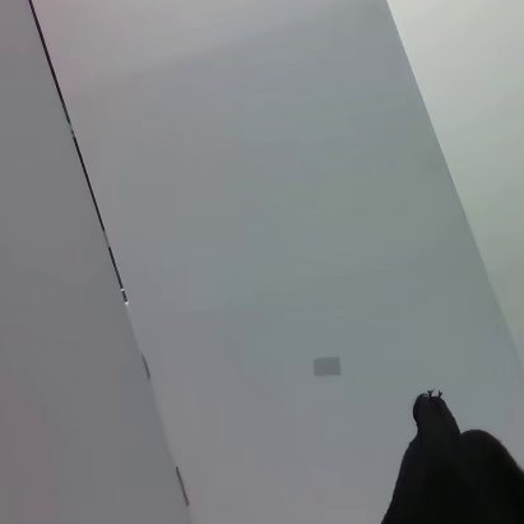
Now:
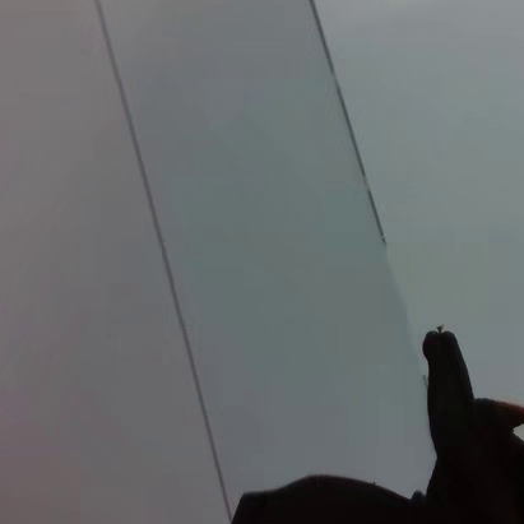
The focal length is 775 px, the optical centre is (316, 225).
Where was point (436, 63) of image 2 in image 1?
[186, 122]
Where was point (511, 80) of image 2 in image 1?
[264, 144]
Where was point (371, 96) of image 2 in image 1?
[114, 155]
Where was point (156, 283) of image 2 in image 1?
out of view
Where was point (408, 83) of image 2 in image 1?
[156, 143]
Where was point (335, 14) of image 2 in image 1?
[72, 64]
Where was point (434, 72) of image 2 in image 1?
[183, 132]
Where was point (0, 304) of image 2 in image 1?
out of view
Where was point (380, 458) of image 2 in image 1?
out of view
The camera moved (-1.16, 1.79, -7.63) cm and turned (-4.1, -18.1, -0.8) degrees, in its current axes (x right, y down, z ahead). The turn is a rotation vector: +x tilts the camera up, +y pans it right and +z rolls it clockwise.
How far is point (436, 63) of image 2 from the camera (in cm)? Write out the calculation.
In image 1: (186, 122)
Lens distortion: small
With the camera's turn undone = (186, 122) rotated by (4.1, 18.1, 0.8) degrees = (435, 65)
Disparity in y = 65 - 63 = 2 px, too small to triangulate
Estimated depth ≈ 100.6 cm
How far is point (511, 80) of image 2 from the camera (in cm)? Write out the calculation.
In image 1: (264, 144)
Lens distortion: small
With the camera's turn undone = (264, 144) rotated by (4.1, 18.1, 0.8) degrees = (515, 85)
Disparity in y = 85 - 80 = 5 px, too small to triangulate
Estimated depth ≈ 96.3 cm
